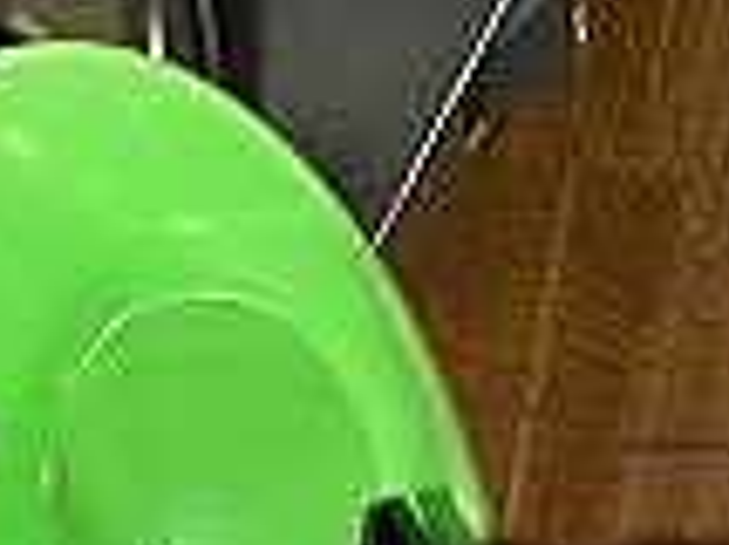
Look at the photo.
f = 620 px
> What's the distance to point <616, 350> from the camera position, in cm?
Approx. 70.1 centimeters
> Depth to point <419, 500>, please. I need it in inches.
Approx. 5.2 inches
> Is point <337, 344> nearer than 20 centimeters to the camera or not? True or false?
True
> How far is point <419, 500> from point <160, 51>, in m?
Approx. 0.337 meters
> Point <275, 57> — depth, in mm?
Approx. 424 millimeters
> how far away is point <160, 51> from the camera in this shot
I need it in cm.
Approx. 37.5 centimeters
